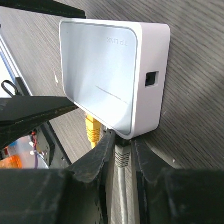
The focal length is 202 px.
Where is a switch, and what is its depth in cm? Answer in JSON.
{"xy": [101, 74], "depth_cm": 13.0}
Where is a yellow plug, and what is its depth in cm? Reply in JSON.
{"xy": [92, 128], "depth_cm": 17.7}
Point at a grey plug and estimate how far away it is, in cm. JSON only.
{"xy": [122, 156], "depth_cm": 14.0}
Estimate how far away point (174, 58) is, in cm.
11.2
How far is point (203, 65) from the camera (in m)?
0.100
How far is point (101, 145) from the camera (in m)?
0.110
